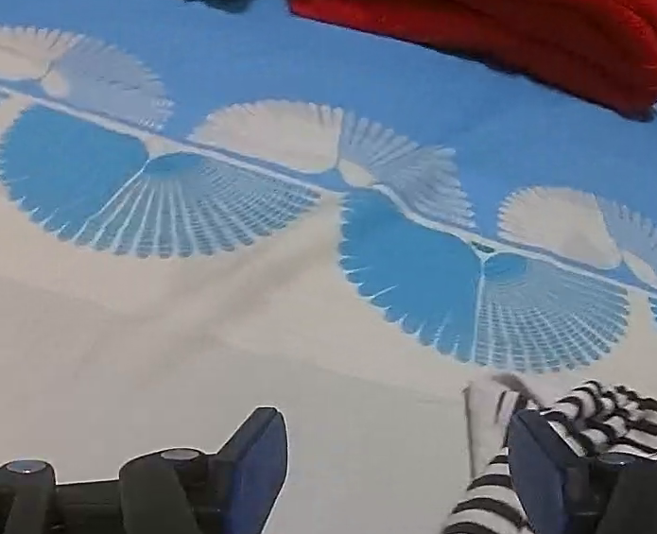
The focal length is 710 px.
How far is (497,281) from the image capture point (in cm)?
53.1

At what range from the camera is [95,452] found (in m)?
0.34

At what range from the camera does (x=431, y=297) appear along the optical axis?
49.6 cm

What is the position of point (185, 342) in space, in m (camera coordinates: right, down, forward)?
(-0.085, 0.045, 0.412)

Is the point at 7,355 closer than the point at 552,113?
Yes

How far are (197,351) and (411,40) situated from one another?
24.18 inches

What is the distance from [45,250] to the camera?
17.15 inches

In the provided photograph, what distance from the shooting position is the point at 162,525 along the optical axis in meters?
0.08

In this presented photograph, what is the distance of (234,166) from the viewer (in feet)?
1.84

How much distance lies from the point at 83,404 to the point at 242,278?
0.15m

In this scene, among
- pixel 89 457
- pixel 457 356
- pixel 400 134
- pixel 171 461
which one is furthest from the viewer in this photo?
pixel 400 134

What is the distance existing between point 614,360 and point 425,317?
153 mm

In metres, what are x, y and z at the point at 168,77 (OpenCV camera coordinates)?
(-0.157, -0.182, 0.653)

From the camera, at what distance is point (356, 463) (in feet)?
1.23

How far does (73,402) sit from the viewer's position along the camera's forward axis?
35.5 centimetres

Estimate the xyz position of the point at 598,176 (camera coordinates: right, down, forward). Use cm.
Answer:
(29.7, -10.1, 73.4)

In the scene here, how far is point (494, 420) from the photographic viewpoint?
0.42 m

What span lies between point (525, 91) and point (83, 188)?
599mm

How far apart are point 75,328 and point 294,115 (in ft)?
1.09

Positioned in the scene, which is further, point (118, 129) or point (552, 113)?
point (552, 113)

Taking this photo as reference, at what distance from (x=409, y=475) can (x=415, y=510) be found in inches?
0.88

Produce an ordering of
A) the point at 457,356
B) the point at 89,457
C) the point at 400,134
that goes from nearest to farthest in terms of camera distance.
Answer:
the point at 89,457
the point at 457,356
the point at 400,134

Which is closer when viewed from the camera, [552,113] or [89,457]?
[89,457]
